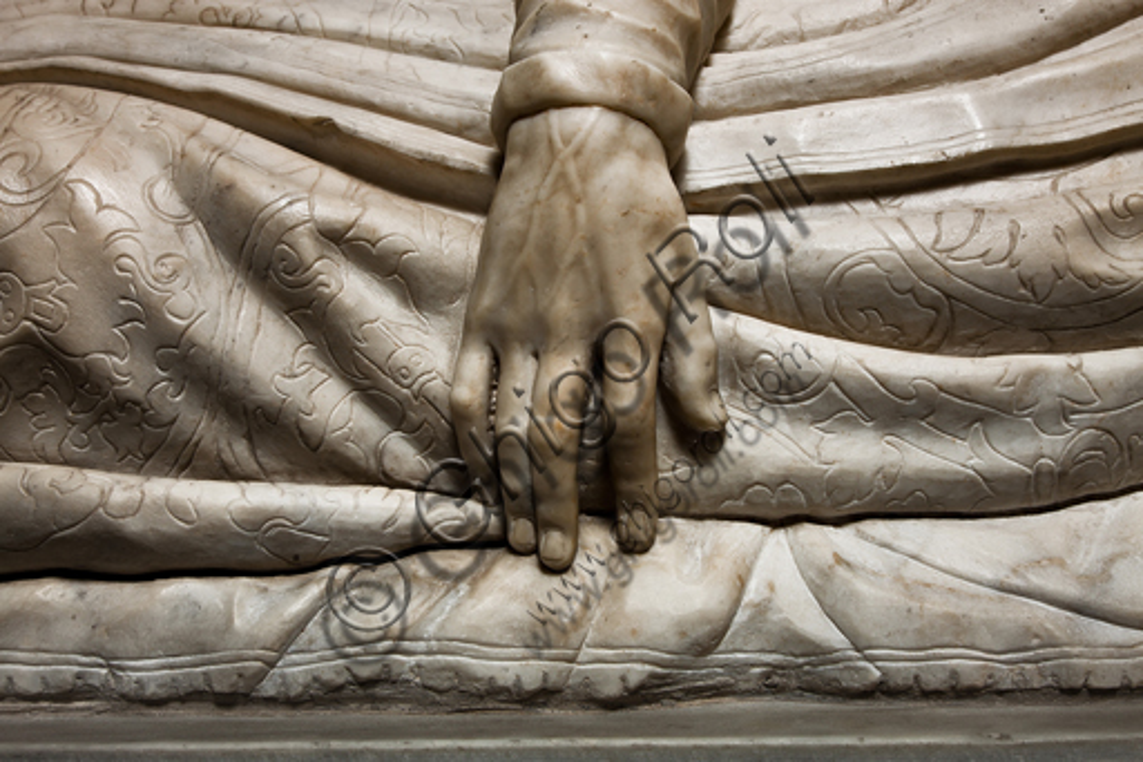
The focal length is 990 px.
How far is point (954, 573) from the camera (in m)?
0.420
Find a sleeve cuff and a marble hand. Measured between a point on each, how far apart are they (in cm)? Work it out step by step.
Sleeve cuff: pixel (594, 90), depth ~ 39.2 cm
Marble hand: pixel (581, 327), depth ~ 40.4 cm
Difference across the image ~ 9.3 cm
Depth difference = 40.4 - 39.2 = 1.2 cm
Distance = sqrt(difference across the image**2 + depth difference**2) = sqrt(9.3**2 + 1.2**2) = 9.4 cm
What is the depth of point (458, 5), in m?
0.503
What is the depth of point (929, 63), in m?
0.448
